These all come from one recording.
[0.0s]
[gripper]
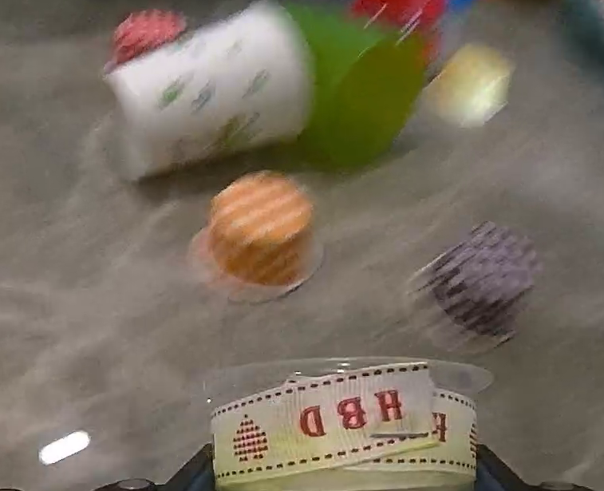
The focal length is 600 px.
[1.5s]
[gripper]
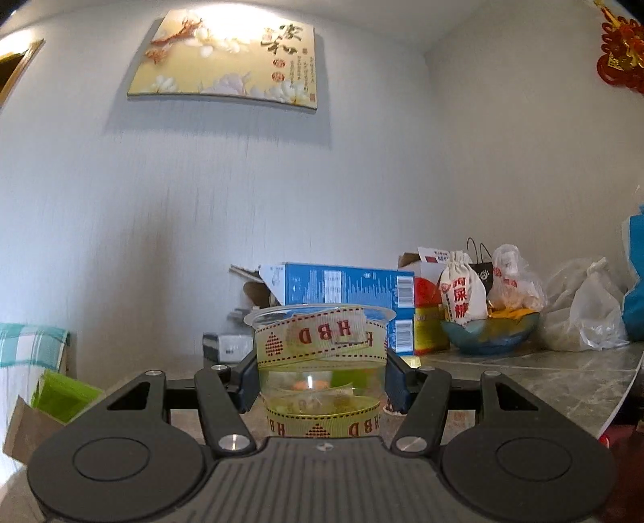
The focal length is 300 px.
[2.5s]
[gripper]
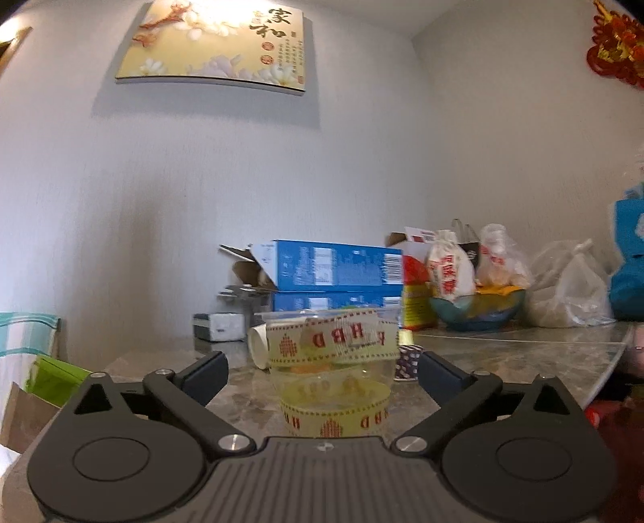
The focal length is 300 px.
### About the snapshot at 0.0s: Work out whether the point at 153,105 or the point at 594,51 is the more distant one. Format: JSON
{"answer": "point at 594,51"}

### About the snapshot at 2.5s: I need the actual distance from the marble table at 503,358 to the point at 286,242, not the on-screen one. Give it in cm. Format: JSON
{"answer_cm": 43}

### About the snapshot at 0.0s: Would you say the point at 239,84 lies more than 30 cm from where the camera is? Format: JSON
{"answer": false}

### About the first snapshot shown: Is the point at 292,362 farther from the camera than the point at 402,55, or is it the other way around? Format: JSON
{"answer": "point at 402,55"}

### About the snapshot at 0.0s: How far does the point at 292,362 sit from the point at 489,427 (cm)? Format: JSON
{"answer_cm": 8}

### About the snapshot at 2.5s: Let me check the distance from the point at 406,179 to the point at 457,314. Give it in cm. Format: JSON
{"answer_cm": 68}

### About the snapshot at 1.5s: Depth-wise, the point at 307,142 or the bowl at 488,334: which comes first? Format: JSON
{"answer": "bowl at 488,334"}

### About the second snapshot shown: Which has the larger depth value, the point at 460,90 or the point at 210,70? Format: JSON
{"answer": "point at 460,90"}

